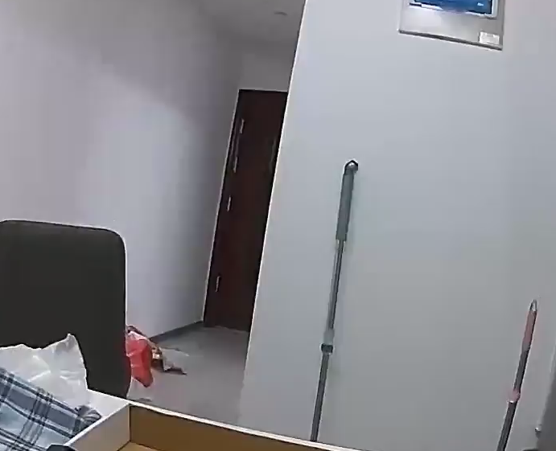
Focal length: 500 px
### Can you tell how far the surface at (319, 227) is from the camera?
1.49 metres

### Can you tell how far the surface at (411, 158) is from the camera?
1.43 metres

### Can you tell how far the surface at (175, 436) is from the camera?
0.41 metres

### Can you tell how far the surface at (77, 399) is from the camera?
0.48 metres

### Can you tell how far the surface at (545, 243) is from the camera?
1.31 metres

